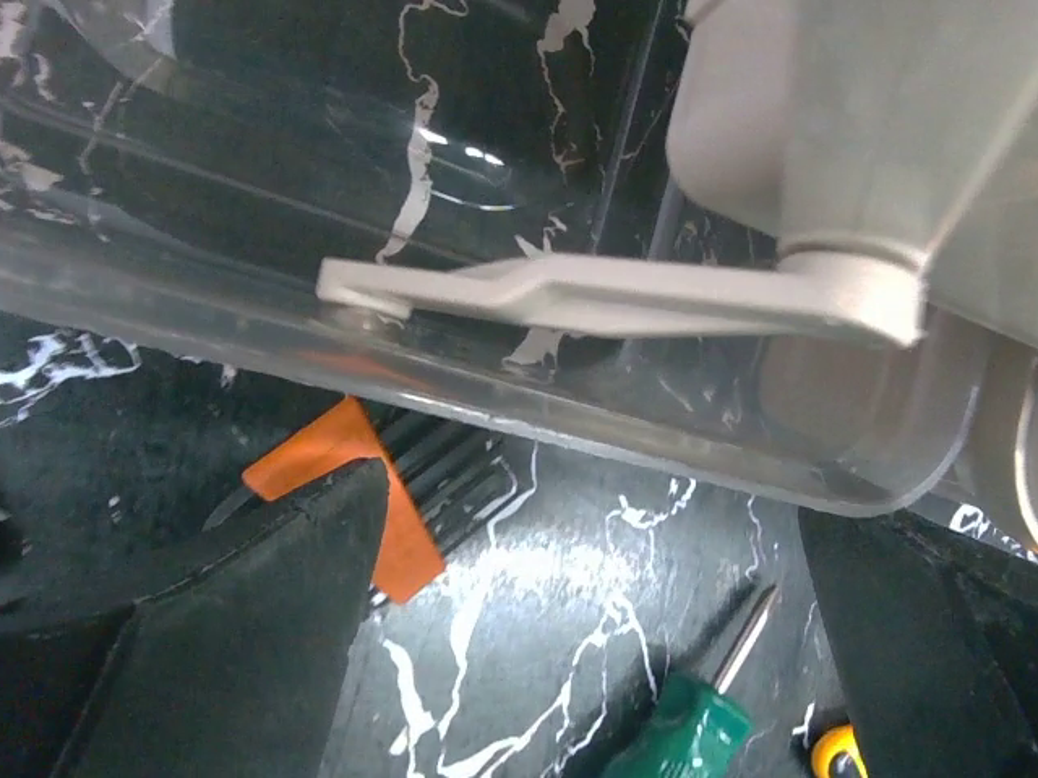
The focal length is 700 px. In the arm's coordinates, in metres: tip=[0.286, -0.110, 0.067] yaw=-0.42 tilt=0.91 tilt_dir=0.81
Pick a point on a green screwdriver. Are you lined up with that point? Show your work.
Green screwdriver: at (691, 738)
Going straight down, the gripper lands at: (516, 452)
Offset right in the picture ≈ 0.047 m
Offset up in the picture ≈ -0.082 m
Picture right, in the arm's axes = (cos(yaw), sin(yaw)) = (cos(-0.42), sin(-0.42)) = (0.913, -0.408)
Picture up, in the arm's axes = (-sin(yaw), cos(yaw)) = (0.408, 0.913)
Move = offset right · picture right + offset up · picture up = 0.047 · (0.913, -0.408) + (-0.082) · (0.408, 0.913) = (0.009, -0.094) m
Target = tip + move = (0.286, -0.110) + (0.009, -0.094) = (0.295, -0.204) m
Length of the move = √(0.009² + (-0.094)²) = 0.094 m
Lined up (within 0.02 m)? 0.094 ≥ 0.02, so no
